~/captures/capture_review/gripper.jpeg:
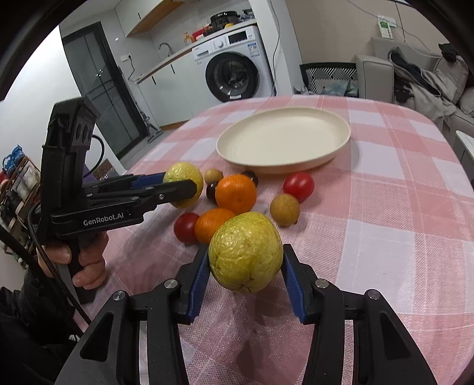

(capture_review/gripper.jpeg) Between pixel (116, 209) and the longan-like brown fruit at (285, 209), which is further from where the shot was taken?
longan-like brown fruit at (285, 209)
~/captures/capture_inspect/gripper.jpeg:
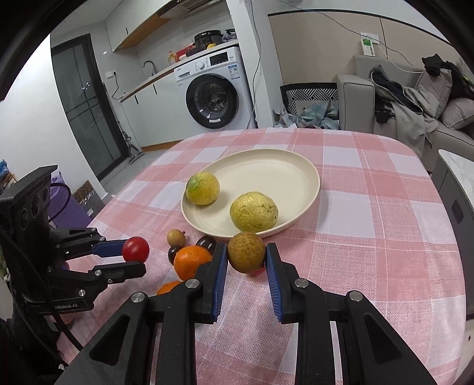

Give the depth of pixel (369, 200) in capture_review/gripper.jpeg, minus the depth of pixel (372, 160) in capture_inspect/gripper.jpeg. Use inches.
-4.6
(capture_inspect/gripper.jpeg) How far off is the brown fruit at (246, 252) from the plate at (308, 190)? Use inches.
6.3
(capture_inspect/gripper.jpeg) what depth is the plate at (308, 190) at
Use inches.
9.3
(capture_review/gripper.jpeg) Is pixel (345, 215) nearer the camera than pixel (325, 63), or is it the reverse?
pixel (345, 215)
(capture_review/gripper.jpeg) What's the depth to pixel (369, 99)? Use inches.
27.6
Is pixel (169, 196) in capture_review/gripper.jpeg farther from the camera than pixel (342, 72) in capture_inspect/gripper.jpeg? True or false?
false
